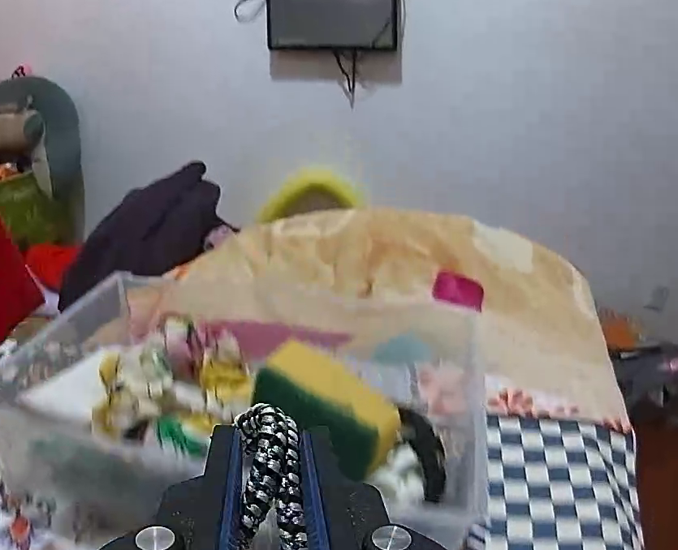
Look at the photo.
**Question:** Are the camera and the yellow-green sponge at 326,393 less than 0.33 feet apart? Write 1 for yes and 0 for no. Answer 'not visible' if you can't see it.
**Answer:** 0

**Question:** Given the patterned cloth at 555,499 and pixel 209,143, return the one farther from the camera. Answer 'not visible' if you can't see it.
**Answer:** It's pixel 209,143.

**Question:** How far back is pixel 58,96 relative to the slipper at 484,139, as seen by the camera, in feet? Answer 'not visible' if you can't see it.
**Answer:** not visible

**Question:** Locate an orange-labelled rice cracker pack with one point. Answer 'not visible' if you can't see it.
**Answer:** not visible

**Question:** Pixel 530,304 and pixel 524,26: how much farther off is the second one, in feet?
**Answer:** Pixel 524,26 sits 2 feet further back.

